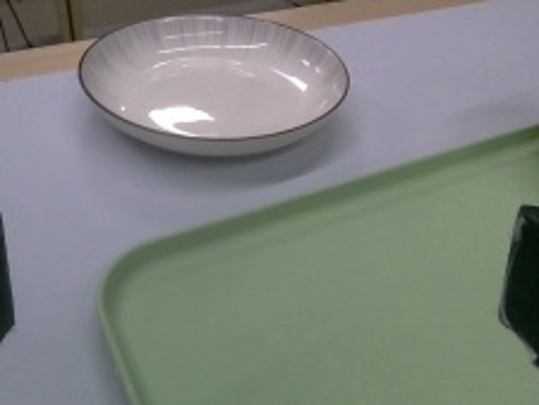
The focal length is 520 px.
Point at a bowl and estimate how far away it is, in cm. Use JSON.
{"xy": [212, 85], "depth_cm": 38.1}
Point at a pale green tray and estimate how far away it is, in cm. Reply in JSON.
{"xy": [322, 360], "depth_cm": 20.9}
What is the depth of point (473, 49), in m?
0.454
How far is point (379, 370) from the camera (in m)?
0.206
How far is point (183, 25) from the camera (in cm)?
41.9
